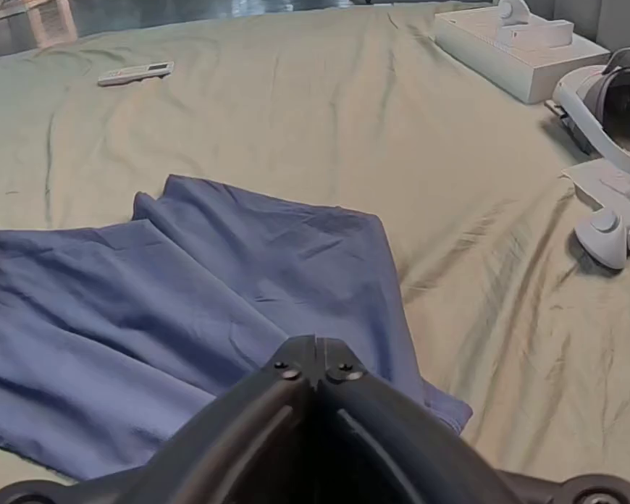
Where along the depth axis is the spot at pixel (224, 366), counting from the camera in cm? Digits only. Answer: 28.4
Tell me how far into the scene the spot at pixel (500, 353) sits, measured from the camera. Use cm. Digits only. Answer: 29.5
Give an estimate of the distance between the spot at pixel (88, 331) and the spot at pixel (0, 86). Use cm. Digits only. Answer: 88.9
